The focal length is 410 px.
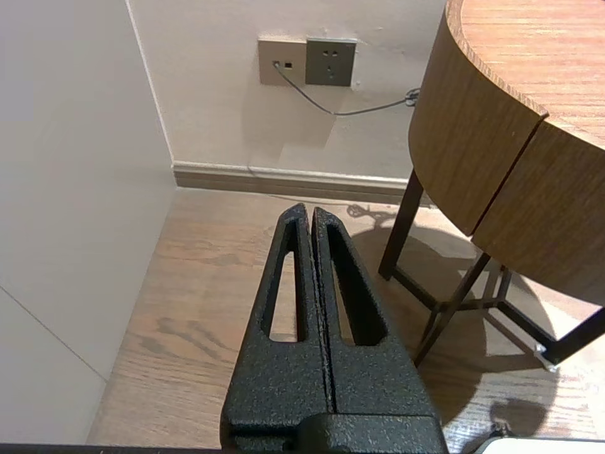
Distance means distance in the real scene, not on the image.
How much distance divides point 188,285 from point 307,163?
407 mm

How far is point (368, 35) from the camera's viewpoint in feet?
2.504

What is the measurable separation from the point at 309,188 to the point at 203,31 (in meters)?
0.462

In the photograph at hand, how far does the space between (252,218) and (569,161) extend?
32.28 inches

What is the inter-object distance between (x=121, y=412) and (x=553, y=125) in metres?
0.828

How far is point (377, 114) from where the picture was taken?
0.896 m

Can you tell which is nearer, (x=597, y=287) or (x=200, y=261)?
(x=597, y=287)

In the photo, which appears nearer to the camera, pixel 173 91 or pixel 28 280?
pixel 28 280

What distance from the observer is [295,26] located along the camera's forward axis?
746mm

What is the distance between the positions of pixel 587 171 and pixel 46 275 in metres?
0.565

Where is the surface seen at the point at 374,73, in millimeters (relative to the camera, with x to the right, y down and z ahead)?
(137, -299, 821)

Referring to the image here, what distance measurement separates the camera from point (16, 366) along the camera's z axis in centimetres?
44.9

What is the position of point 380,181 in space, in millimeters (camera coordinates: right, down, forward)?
(194, -115, 1060)

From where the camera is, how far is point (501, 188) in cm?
37.7

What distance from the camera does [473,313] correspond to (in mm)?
890

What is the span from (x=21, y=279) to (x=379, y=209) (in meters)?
0.858

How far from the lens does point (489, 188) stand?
386mm

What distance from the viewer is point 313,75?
825mm

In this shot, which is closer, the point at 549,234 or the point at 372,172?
the point at 549,234

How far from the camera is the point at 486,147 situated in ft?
1.202

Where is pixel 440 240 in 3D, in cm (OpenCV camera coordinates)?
(33.9, 3.3, 105.5)
